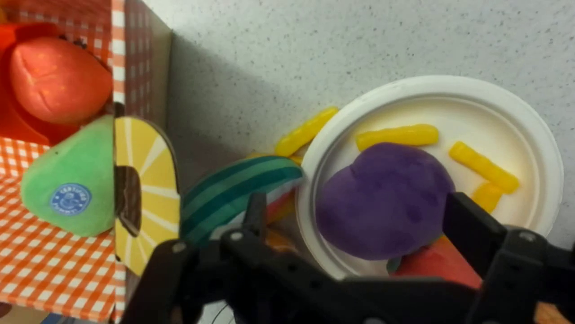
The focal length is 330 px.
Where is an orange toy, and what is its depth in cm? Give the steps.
Pixel: (60, 80)
Endpoints: (40, 119), (74, 45)
Span in pixels = √((74 - 40)² + (119 - 45)²) = 81 px
Physical span ≈ 4.9 cm
Distance = focal length × physical span / span in pixels = 330 × 4.9 / 81 = 20.0 cm
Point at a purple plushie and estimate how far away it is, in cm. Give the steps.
Pixel: (380, 206)
Endpoints: (366, 259), (399, 144)
Span in pixels = √((399 - 366)² + (259 - 144)²) = 120 px
Physical span ≈ 7.4 cm
Distance = focal length × physical span / span in pixels = 330 × 7.4 / 120 = 20.4 cm
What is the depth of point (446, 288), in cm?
9.2
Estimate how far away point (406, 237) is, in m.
0.190
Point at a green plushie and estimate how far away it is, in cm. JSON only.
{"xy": [66, 186], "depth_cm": 19.6}
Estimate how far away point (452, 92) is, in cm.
20.2
